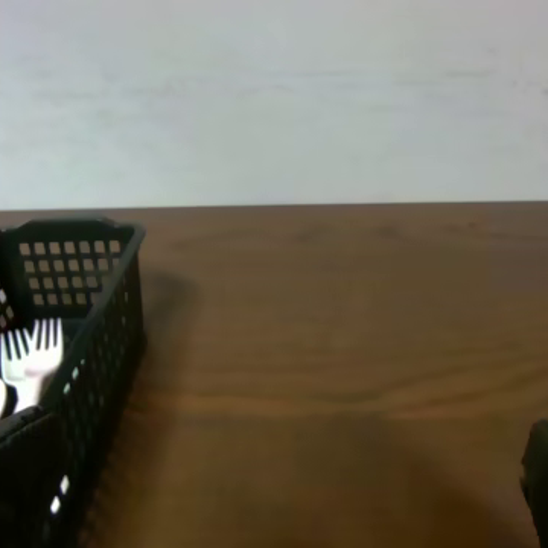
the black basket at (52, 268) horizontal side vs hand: Left.
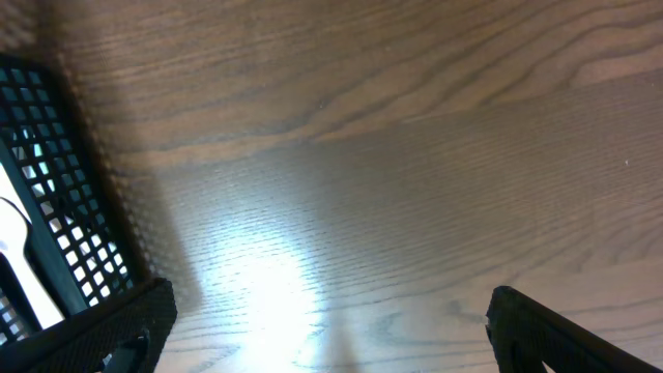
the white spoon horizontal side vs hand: Left.
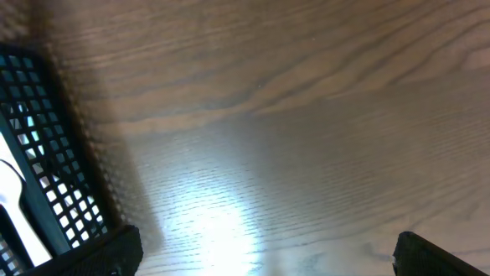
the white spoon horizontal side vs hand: Left.
